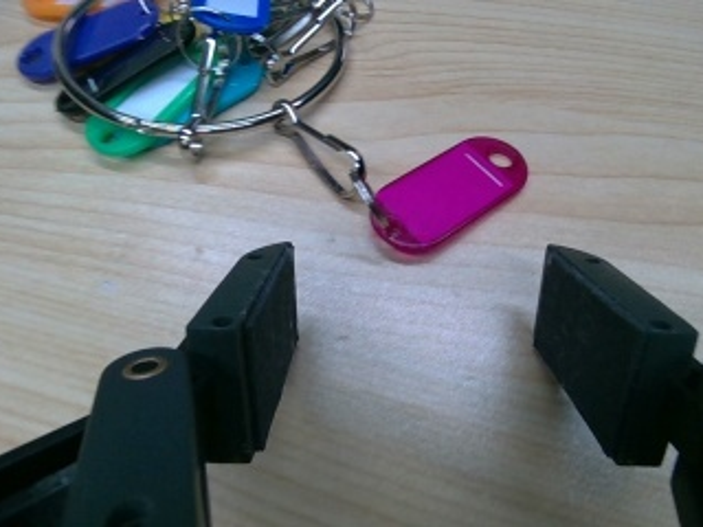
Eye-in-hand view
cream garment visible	no
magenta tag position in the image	449,194
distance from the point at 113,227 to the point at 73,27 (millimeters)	75
